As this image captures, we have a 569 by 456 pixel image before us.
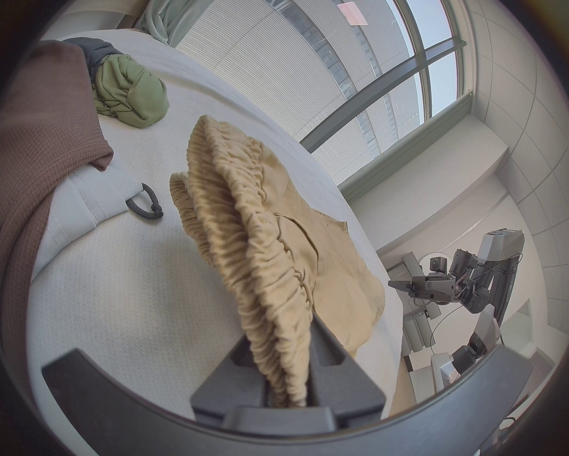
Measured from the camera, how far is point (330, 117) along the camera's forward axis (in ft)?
3.94

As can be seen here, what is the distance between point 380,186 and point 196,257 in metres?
2.32

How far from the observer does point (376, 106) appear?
43.60 inches

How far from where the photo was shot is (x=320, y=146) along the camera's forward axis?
1.39 m

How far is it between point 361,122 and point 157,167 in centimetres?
176.4

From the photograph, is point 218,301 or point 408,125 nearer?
point 218,301

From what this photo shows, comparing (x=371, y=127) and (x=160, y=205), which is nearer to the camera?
(x=160, y=205)

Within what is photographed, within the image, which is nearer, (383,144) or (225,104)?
(225,104)

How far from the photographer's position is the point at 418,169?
1.55 metres

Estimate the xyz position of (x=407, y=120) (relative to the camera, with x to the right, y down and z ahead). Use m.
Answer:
(1.479, -1.289, 1.277)

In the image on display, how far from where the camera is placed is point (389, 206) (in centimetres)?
177.2

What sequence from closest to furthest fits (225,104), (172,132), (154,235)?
(154,235) → (172,132) → (225,104)

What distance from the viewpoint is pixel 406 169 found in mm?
1651

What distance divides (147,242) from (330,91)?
1.55 meters

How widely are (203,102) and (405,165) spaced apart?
7.828ft

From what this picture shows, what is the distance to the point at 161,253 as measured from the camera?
82 millimetres

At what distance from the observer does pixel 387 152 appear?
147.0 centimetres

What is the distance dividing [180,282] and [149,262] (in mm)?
23

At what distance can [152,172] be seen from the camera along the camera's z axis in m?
0.10

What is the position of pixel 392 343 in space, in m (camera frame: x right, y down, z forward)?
(0.307, 0.327, 0.312)

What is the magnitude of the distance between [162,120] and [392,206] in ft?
7.41

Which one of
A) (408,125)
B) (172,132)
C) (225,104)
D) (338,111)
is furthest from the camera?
(408,125)

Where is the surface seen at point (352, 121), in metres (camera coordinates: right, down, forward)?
(0.664, -1.029, 1.229)
